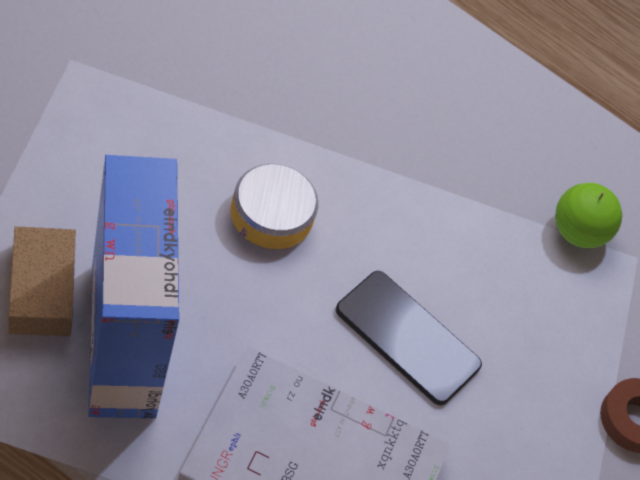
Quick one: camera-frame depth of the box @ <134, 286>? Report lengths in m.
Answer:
It's about 1.13 meters away.
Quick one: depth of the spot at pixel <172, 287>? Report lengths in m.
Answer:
It's about 1.13 meters away.
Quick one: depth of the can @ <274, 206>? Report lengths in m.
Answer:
It's about 1.38 meters away.
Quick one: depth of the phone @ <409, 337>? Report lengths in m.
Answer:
It's about 1.37 meters away.
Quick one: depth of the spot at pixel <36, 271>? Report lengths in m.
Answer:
It's about 1.29 meters away.
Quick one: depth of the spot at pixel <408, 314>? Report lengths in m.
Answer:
It's about 1.38 meters away.
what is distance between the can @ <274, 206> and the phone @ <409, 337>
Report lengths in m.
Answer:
They're about 0.18 meters apart.
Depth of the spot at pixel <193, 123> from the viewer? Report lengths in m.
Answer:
1.46 meters.
